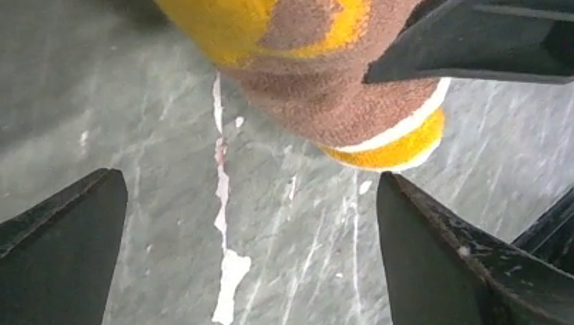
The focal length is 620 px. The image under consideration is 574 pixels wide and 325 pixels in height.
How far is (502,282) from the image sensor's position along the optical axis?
8.3cm

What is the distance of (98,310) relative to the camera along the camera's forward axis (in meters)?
0.13

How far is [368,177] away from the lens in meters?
0.29

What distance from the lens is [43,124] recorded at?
162 mm

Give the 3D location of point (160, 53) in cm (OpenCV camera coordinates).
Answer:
(-3.8, -3.2, 18.0)

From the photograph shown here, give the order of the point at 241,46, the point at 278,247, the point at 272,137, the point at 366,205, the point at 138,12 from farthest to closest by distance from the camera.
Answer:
1. the point at 366,205
2. the point at 278,247
3. the point at 272,137
4. the point at 138,12
5. the point at 241,46

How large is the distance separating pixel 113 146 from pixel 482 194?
27.9cm

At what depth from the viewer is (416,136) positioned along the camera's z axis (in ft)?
0.65

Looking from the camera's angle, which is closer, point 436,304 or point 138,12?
point 436,304

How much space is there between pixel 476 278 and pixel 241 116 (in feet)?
0.46

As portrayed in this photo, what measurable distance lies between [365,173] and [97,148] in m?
0.14

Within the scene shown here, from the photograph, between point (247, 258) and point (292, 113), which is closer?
point (292, 113)

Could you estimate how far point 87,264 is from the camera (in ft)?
0.40

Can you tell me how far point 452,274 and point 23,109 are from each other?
11.7cm

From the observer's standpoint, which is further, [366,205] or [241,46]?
[366,205]

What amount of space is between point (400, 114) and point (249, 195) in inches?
2.87

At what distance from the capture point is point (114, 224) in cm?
14.3

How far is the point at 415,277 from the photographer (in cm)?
11.2

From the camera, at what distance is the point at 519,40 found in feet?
0.64

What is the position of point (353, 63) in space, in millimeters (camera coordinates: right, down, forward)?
(17, -25, 154)

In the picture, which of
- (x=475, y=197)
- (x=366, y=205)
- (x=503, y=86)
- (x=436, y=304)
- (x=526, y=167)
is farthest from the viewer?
(x=526, y=167)

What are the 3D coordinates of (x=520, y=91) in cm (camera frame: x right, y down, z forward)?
(14.4, -4.4, 38.0)

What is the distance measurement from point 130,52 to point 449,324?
11.8cm
